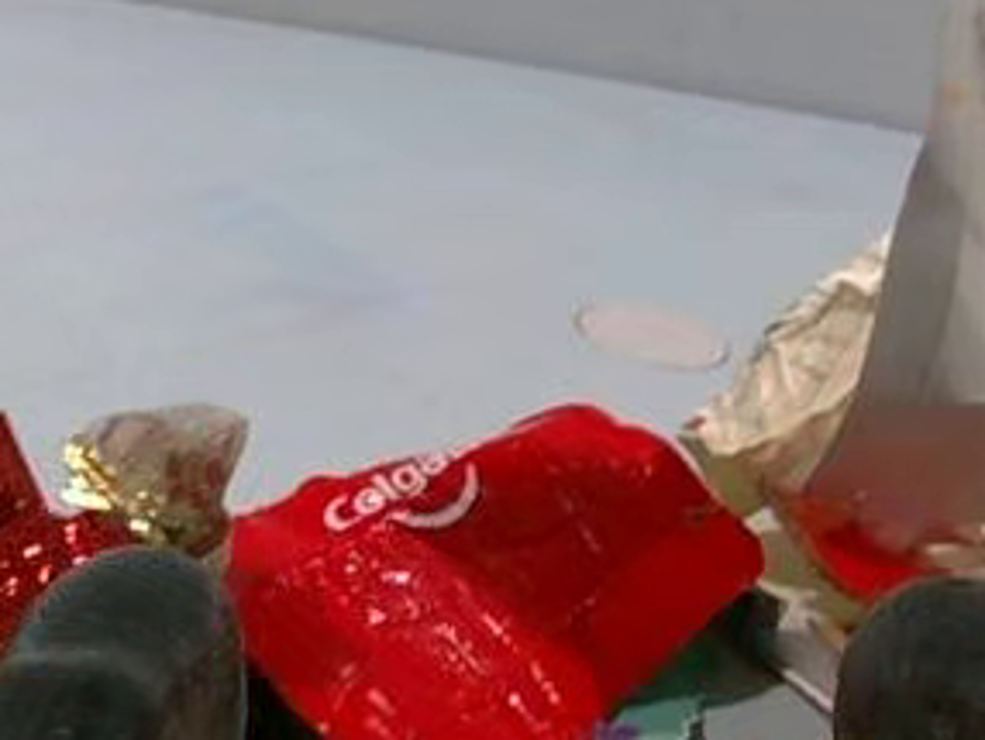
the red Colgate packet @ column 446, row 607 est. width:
5.9cm
